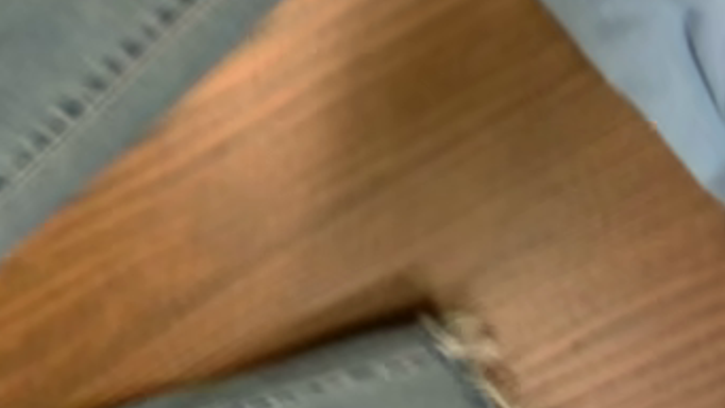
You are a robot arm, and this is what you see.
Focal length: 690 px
When you look at this photo, can you tell me which of the two, pixel 432,58 or pixel 624,362, is positioned farther away from the camera that took it?
Pixel 624,362
Please report the distance between the lens and pixel 456,143. Roughly is fine.
10 inches
Estimate the camera's range to pixel 660,77. Roughly is fine.
10 inches
Find the depth of pixel 560,239. Roughly is fine.
11 inches
What distance separates pixel 222,328 from the camera? Roughly is fine.
11 inches
What's the depth of pixel 277,200 in this frame? Roughly is fine.
10 inches
